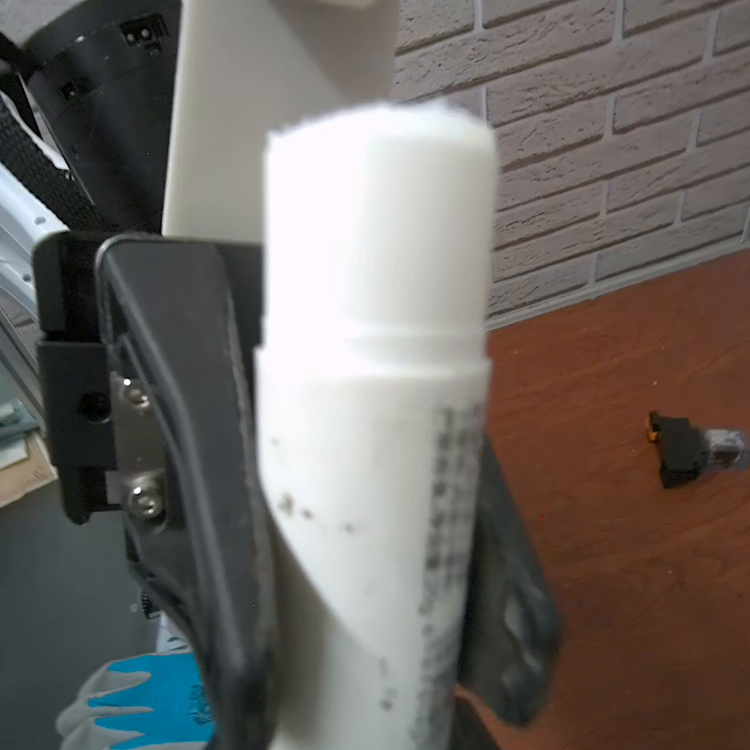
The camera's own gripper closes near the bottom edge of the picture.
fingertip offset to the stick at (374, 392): right by 0.3 centimeters, then up by 7.1 centimeters, then back by 2.1 centimeters
